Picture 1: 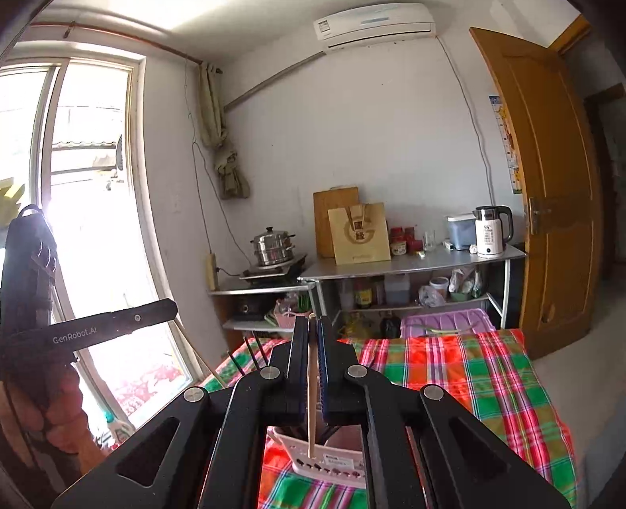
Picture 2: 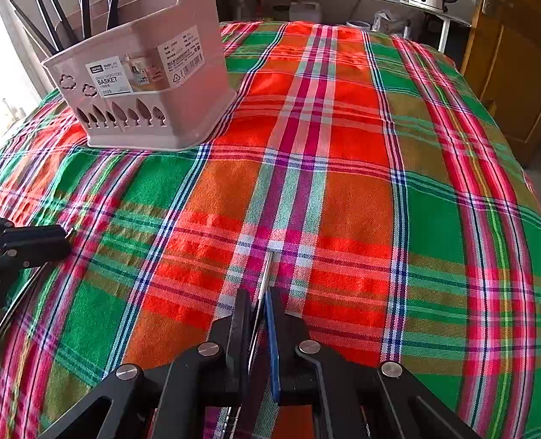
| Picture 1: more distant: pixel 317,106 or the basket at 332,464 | pixel 317,106 |
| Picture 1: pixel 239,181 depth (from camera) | 1.74 m |
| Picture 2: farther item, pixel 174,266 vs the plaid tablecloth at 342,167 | the plaid tablecloth at 342,167 |
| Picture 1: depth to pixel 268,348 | 0.66 m |
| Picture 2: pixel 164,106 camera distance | 0.16 m |
